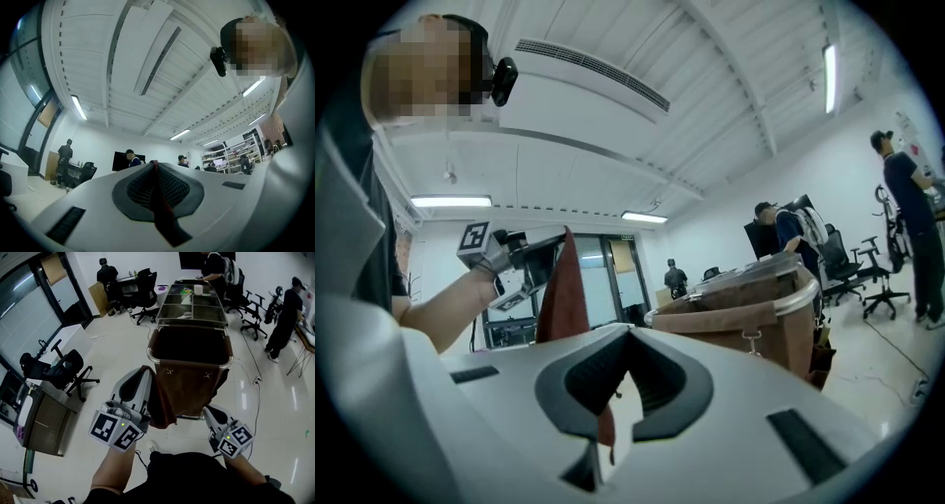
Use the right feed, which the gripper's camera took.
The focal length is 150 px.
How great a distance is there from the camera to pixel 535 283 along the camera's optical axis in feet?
0.810

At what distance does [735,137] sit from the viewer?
5.867 ft

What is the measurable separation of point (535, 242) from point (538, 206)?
9.429ft

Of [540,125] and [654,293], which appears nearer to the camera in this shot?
[540,125]

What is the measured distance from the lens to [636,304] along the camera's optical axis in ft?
11.704

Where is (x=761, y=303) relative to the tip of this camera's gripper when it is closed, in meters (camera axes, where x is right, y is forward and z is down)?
(0.216, 0.077, 0.032)

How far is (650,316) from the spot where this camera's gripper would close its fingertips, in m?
0.367

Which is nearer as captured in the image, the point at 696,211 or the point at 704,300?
the point at 704,300

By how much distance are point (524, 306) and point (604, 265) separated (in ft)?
6.598

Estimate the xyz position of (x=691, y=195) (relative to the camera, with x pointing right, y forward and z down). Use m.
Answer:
(1.295, 2.895, -1.162)

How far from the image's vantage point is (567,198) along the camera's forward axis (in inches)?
99.60

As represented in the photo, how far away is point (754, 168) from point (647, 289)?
3729 millimetres

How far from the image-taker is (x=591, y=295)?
3.221m

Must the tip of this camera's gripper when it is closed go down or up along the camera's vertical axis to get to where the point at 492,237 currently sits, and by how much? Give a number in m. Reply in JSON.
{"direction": "up", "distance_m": 0.073}

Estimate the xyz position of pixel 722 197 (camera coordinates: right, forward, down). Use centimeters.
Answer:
(207.1, 293.3, -119.8)

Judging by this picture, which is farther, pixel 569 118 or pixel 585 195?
pixel 585 195

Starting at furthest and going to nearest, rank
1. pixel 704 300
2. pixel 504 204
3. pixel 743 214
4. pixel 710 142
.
pixel 743 214
pixel 504 204
pixel 710 142
pixel 704 300

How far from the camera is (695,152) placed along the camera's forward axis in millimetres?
2057

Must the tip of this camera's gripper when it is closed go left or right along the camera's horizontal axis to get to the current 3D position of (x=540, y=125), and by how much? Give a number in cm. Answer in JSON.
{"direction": "left", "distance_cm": 82.3}

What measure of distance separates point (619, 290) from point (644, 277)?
2.414ft

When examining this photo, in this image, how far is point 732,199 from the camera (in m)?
2.759

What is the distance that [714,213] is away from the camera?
3098mm

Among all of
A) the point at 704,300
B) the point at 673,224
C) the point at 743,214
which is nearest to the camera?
the point at 704,300

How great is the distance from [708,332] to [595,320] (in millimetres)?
3305

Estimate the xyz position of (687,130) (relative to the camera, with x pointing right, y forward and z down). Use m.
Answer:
(0.799, 1.657, -1.668)

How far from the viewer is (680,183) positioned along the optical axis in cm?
262.7

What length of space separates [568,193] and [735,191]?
11.129 ft
